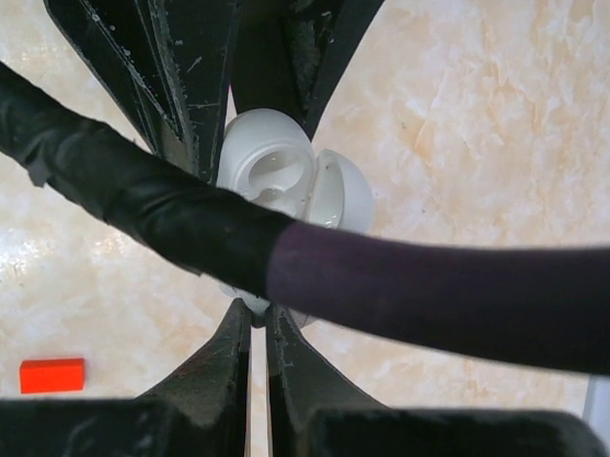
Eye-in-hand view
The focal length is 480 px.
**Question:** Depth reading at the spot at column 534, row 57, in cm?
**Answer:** 46

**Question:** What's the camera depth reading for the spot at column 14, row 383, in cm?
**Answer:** 39

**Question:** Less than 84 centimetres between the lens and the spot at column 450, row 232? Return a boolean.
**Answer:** true

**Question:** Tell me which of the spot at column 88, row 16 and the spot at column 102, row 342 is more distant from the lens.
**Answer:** spot at column 102, row 342

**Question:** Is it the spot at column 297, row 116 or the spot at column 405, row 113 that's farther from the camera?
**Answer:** spot at column 405, row 113

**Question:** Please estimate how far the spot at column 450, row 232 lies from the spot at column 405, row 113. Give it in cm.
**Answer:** 13

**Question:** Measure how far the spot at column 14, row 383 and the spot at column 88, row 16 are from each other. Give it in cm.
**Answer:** 38

